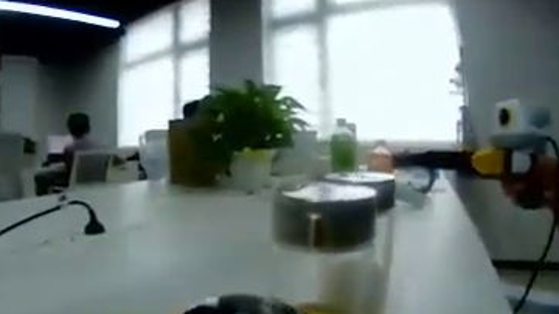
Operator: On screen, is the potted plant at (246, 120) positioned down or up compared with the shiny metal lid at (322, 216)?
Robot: Up
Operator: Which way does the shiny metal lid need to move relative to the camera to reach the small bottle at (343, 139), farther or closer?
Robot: Farther
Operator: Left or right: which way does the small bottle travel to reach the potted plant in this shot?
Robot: Left
